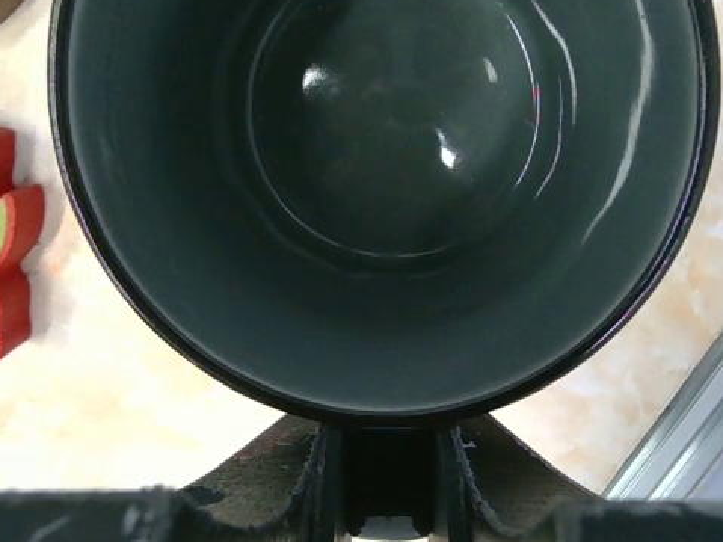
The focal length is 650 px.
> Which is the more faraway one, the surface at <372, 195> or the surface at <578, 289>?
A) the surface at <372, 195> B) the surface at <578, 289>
A
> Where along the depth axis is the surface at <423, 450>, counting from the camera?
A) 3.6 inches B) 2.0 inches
A
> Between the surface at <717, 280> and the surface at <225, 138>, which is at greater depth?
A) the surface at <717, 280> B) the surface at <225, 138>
A
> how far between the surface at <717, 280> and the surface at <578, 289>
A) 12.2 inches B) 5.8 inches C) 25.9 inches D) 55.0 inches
B
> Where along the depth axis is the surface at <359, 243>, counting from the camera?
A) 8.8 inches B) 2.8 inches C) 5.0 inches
C
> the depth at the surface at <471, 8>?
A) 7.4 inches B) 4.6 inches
B
